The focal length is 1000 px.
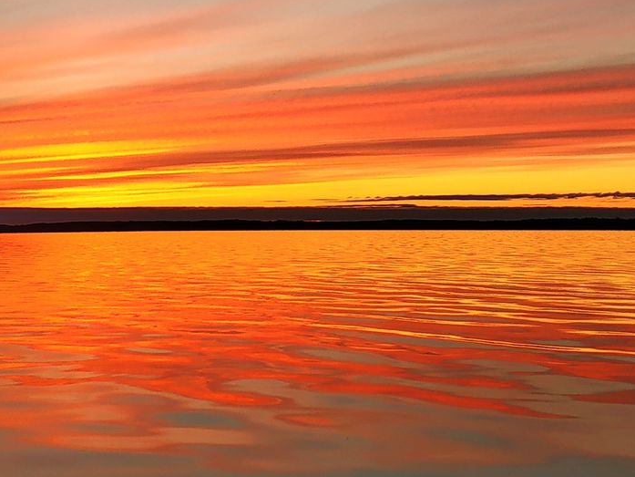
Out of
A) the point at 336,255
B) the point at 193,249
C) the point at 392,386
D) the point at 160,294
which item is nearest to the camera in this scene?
the point at 392,386

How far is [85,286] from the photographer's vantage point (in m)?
35.0

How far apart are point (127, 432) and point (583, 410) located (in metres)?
5.30

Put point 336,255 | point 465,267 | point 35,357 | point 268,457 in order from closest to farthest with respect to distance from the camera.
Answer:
point 268,457, point 35,357, point 465,267, point 336,255

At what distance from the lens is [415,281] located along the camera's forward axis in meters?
34.9

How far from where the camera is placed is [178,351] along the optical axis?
17.6 m

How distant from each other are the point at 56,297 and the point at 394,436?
21126mm

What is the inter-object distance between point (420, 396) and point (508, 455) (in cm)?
327

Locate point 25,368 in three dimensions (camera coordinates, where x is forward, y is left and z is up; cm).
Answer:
(1586, 458, -200)

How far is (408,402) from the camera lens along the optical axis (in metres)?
12.6

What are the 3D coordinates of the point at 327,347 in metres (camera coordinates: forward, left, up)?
(18.04, -0.18, -1.91)

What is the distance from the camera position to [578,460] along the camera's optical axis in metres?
9.66

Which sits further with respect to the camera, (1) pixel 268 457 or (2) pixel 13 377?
(2) pixel 13 377

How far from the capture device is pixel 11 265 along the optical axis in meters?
52.2

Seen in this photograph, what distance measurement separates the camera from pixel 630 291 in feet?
95.7

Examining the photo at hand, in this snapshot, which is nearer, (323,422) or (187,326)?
(323,422)

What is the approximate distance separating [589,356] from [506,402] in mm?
4387

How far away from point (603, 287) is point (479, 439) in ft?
69.9

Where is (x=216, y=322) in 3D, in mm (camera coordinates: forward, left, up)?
(22365, 2242, -1831)

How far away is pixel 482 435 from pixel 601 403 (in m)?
2.44

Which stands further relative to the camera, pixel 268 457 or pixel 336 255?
pixel 336 255

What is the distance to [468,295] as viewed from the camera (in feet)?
93.1

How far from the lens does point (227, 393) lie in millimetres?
13498
